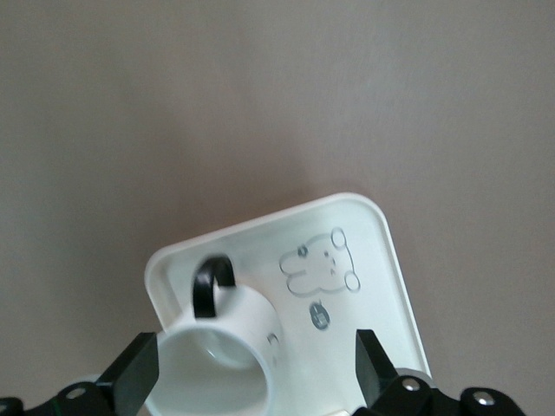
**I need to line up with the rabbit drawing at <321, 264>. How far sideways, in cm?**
4.6 centimeters to the right

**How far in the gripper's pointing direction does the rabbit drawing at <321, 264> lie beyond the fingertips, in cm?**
about 13.1 centimeters

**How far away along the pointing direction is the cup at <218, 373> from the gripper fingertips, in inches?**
about 4.7 inches

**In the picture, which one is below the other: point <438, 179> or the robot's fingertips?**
the robot's fingertips

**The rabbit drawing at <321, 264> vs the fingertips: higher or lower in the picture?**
higher

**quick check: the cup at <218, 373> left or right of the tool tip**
left

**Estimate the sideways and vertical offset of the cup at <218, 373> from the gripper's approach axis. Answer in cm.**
4.4 centimeters to the left, 9.0 centimeters down

